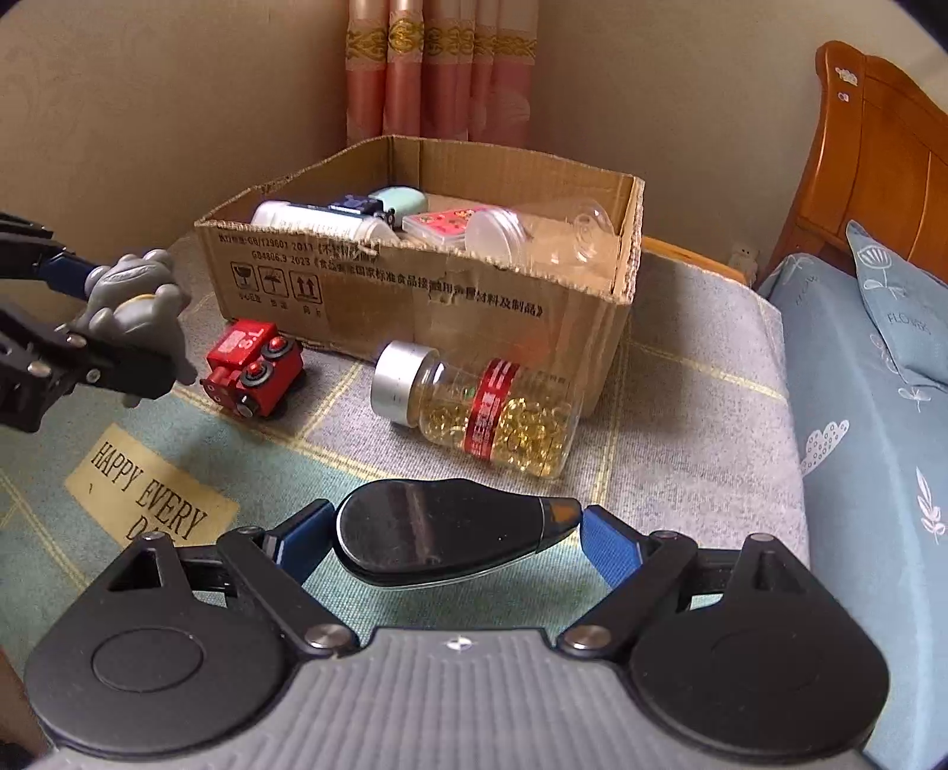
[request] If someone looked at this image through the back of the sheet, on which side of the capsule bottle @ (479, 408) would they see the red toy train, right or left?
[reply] Right.
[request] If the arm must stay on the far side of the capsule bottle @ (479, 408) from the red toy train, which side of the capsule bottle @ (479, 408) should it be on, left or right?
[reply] Right.
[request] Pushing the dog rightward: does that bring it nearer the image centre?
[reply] Yes.
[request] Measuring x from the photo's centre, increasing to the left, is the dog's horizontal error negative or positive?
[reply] Positive.
